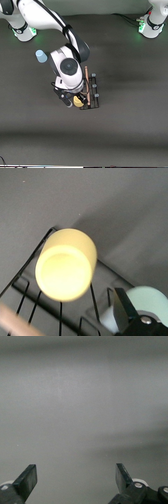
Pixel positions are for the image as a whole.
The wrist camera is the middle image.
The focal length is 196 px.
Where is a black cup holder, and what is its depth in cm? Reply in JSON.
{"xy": [53, 307], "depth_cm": 36.0}
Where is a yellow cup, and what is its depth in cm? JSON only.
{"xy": [66, 264], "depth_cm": 19.0}
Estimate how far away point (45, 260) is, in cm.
19.0
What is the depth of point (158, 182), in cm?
32.5
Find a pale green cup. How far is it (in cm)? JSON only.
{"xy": [150, 310], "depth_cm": 22.8}
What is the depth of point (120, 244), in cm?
34.0
